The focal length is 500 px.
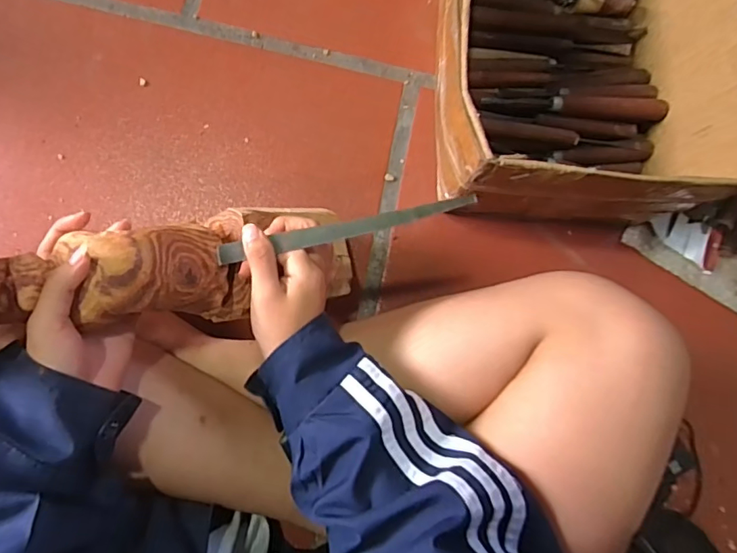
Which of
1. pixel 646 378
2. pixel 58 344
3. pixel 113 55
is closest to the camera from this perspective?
pixel 58 344

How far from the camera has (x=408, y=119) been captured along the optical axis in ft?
1.847

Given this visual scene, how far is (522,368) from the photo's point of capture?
0.383m

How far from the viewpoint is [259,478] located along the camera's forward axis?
0.408 m

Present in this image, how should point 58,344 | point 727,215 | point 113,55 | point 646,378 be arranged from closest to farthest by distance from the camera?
point 58,344, point 646,378, point 113,55, point 727,215

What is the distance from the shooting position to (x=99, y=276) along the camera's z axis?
12.07 inches

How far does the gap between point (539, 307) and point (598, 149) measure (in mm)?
255

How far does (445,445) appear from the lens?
0.372m

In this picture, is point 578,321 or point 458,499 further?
point 578,321

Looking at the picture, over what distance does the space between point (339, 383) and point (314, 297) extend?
0.061m

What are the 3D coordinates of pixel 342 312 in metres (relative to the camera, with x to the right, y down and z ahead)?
(-0.030, 0.035, 0.526)

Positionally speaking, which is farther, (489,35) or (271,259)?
(489,35)

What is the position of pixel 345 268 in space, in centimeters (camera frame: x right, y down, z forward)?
(-2.4, -0.9, 45.9)

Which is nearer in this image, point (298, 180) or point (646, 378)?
point (646, 378)

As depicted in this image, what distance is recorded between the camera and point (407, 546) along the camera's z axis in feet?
1.077

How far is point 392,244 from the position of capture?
0.541m

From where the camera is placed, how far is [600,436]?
35.6 cm

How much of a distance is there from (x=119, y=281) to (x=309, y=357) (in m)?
0.136

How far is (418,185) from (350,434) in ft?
0.971

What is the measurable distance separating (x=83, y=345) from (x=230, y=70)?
35.3 centimetres

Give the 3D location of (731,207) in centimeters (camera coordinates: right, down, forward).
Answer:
(38.7, -7.9, 58.4)

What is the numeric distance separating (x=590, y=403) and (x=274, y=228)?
9.75 inches

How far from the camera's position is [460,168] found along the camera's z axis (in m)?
0.452
